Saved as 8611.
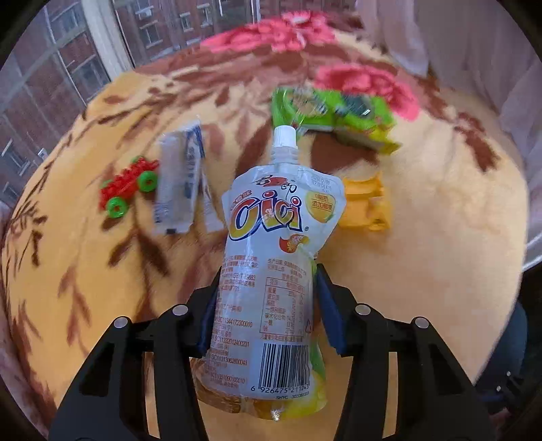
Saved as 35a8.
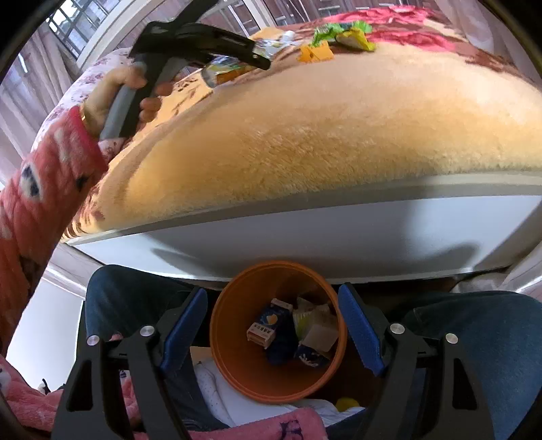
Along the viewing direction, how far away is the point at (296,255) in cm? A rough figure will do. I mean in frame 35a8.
34 cm.
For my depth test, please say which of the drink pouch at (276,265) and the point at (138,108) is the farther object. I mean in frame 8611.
The point at (138,108).
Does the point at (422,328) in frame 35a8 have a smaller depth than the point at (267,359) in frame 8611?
No.
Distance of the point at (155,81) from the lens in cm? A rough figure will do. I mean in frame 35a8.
15 cm.
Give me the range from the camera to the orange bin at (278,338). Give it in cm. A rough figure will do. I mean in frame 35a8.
41 cm.
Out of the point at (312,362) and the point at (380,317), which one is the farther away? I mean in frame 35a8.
The point at (312,362).
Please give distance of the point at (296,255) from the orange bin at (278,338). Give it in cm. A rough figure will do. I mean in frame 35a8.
21 cm.
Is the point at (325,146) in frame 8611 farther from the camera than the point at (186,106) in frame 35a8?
No.
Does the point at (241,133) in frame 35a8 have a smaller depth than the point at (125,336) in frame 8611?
No.
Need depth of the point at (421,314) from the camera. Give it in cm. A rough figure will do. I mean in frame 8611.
10 cm.
